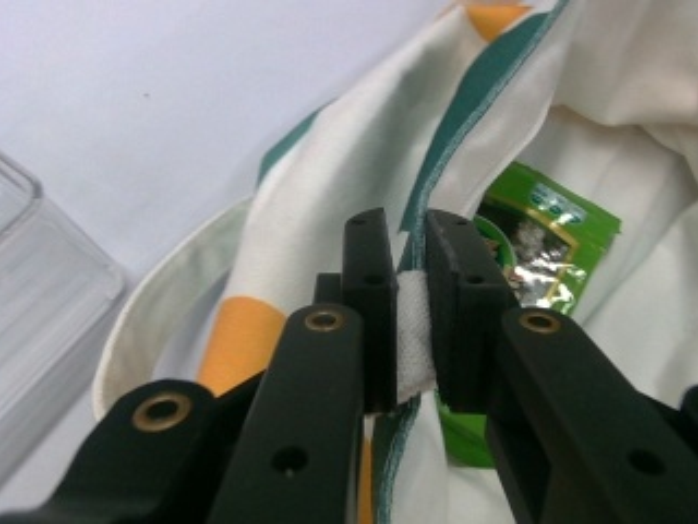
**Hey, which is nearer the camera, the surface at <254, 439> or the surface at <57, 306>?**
The surface at <254, 439>

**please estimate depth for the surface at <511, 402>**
3 inches

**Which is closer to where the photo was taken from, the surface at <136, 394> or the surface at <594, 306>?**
The surface at <136, 394>

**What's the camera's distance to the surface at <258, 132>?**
10 inches

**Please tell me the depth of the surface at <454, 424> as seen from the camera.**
7 inches

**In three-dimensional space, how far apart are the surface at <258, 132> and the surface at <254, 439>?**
9 inches

